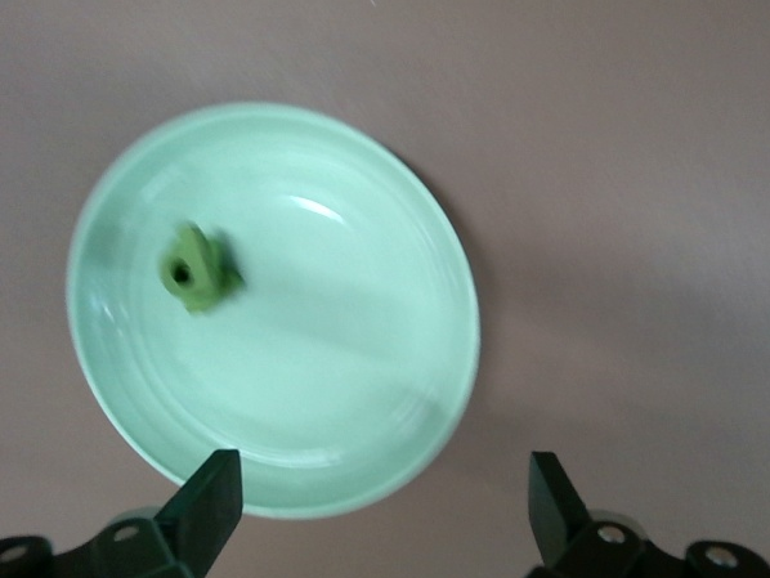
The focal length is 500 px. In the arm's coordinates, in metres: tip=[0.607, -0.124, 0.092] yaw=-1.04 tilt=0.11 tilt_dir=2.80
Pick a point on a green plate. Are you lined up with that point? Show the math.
Green plate: at (426, 389)
Going straight down, the gripper lands at: (411, 385)
Gap right in the image ≈ 0.008 m
Gap up in the image ≈ 0.000 m
Image right, in the arm's axes = (cos(yaw), sin(yaw)) = (cos(-1.04), sin(-1.04)) = (0.506, -0.862)
Image up, in the arm's axes = (-sin(yaw), cos(yaw)) = (0.862, 0.506)
Move = gap right * image right + gap up * image up = 0.008 * (0.506, -0.862) + 0.000 * (0.862, 0.506) = (0.004, -0.007) m
Goal = tip + move = (0.607, -0.124) + (0.004, -0.007) = (0.611, -0.131) m
Length of the move = sqrt(0.004^2 + (-0.007)^2) = 0.008 m
Lined up (within 0.02 m)? 0.008 < 0.02, so yes
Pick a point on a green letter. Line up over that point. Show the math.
Green letter: at (193, 268)
Going straight down, the gripper lands at: (411, 385)
Gap right in the image ≈ -0.097 m
Gap up in the image ≈ 0.064 m
Image right, in the arm's axes = (cos(yaw), sin(yaw)) = (cos(-1.04), sin(-1.04)) = (0.506, -0.862)
Image up, in the arm's axes = (-sin(yaw), cos(yaw)) = (0.862, 0.506)
Move = gap right * image right + gap up * image up = -0.097 * (0.506, -0.862) + 0.064 * (0.862, 0.506) = (0.006, 0.116) m
Goal = tip + move = (0.607, -0.124) + (0.006, 0.116) = (0.613, -0.008) m
Length of the move = sqrt(0.006^2 + 0.116^2) = 0.116 m
Lined up before the move (within 0.02 m)? 0.116 >= 0.02, so no
